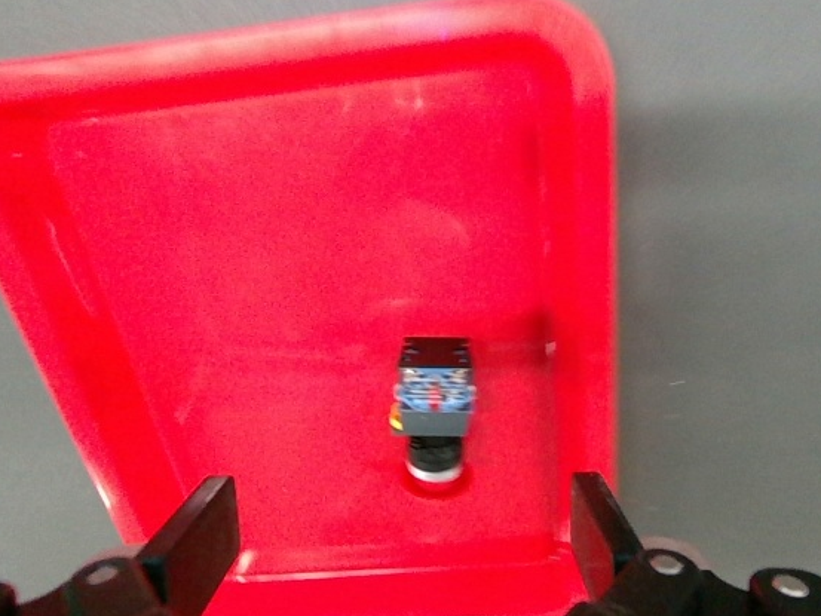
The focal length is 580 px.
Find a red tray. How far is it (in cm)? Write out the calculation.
Pixel: (262, 199)
Edge pixels: (22, 335), (614, 308)
Span in pixels = sqrt((614 - 22)^2 + (335 - 308)^2) = 593 px
True span ≈ 26.7 cm
Distance = focal length * true span / span in pixels = 580 * 26.7 / 593 = 26.1 cm
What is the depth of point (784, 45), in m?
0.229
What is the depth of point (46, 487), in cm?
33.5
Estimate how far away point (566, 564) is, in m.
0.338
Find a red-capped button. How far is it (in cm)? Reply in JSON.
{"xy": [435, 404], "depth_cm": 26.9}
